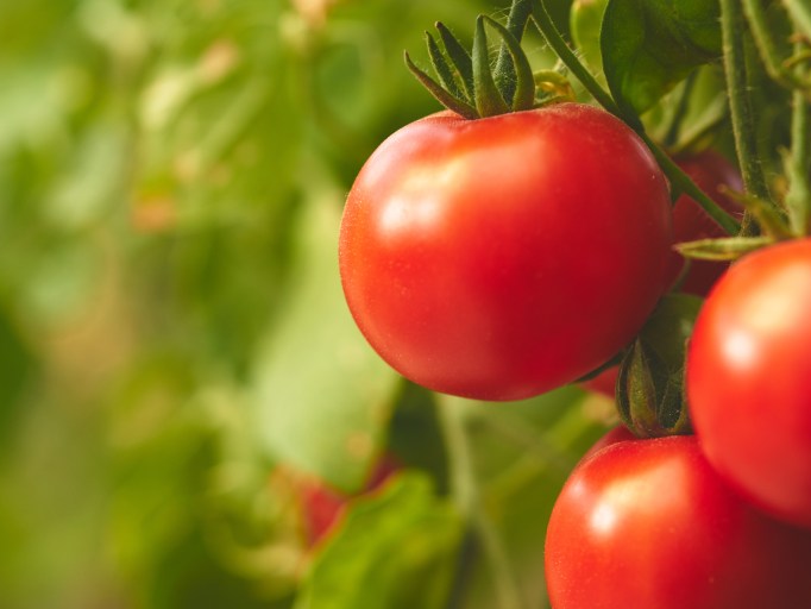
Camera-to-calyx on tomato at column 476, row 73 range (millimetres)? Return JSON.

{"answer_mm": 330}

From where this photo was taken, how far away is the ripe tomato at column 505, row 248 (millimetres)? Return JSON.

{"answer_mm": 317}

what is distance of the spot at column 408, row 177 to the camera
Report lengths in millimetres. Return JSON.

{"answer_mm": 324}

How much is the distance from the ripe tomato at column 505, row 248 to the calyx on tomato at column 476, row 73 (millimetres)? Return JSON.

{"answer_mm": 36}

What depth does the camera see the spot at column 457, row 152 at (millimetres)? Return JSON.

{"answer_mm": 322}

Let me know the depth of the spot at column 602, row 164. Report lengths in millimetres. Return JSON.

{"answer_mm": 319}

